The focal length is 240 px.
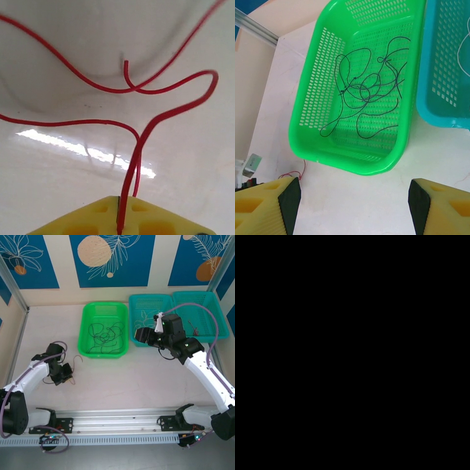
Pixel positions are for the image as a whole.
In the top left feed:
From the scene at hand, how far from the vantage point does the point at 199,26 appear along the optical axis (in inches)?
4.48

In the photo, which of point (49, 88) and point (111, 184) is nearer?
point (49, 88)

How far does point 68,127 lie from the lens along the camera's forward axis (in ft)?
0.39

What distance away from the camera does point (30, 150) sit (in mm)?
118

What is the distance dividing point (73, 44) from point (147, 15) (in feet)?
0.11

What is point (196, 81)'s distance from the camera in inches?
4.95

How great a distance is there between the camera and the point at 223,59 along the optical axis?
0.12 m

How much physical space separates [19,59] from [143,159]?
0.08m

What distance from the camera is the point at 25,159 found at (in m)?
0.12

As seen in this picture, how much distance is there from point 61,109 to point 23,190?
49 millimetres

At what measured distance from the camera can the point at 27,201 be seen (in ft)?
0.42

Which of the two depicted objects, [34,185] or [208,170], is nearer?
[34,185]

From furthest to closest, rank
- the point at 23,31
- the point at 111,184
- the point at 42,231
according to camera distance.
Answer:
the point at 111,184 > the point at 23,31 > the point at 42,231

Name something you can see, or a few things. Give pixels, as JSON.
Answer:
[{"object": "thin red cable", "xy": [54, 122]}]

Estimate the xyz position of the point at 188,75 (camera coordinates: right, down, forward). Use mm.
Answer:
(36, -21, 123)

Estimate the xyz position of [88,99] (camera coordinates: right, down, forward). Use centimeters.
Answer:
(-1.4, -0.8, 11.5)

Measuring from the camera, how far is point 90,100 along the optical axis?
11.5cm

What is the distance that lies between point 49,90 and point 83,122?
22 millimetres
